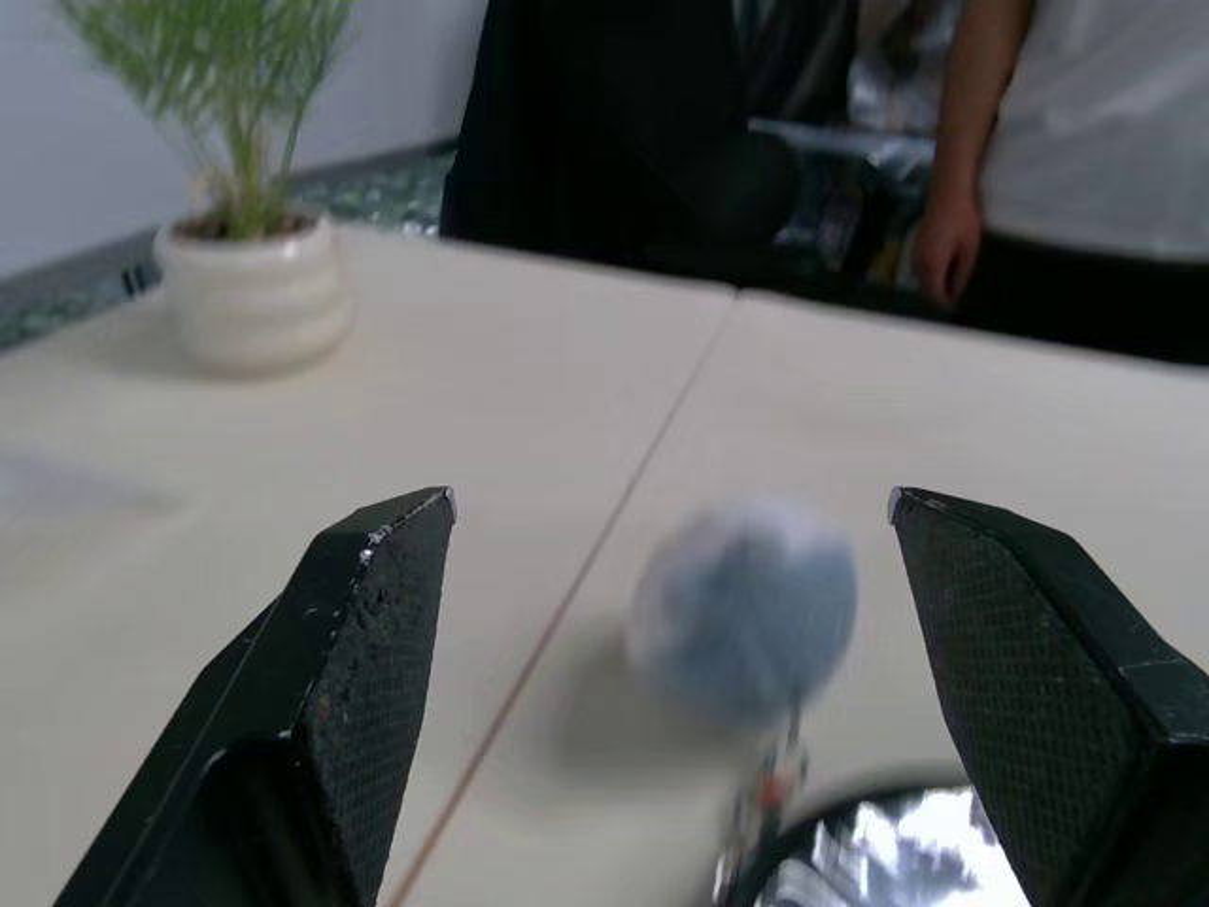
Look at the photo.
The ball is roughly 0.06 m across.
The estimated depth of the ball from the camera is 0.20 m.
